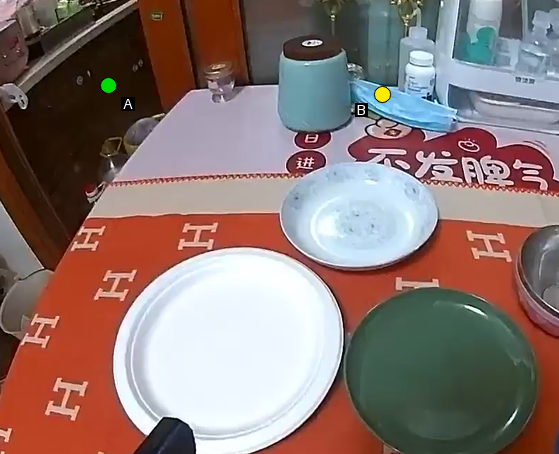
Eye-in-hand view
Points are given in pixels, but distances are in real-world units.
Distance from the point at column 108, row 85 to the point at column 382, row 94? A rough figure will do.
144 cm
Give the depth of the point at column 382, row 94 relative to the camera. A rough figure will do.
65 cm
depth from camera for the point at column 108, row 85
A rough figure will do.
169 cm
